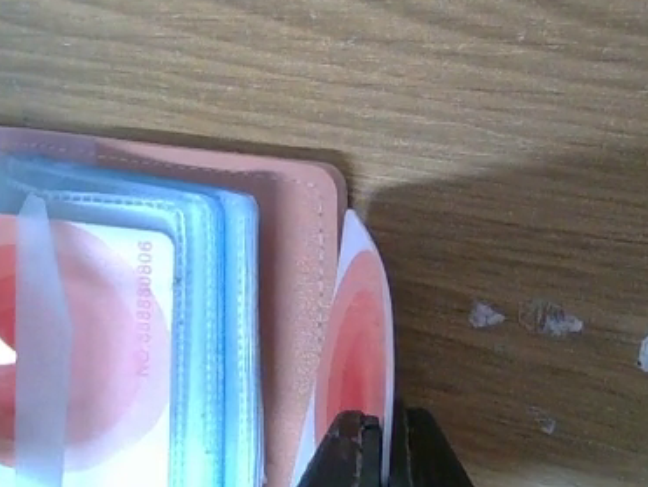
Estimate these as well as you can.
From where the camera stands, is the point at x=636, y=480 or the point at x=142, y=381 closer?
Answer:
The point at x=636, y=480
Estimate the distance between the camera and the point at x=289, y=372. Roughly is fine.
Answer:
~13 centimeters
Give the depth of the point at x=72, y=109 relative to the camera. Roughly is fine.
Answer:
~15 centimeters
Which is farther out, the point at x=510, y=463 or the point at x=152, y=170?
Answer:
The point at x=152, y=170
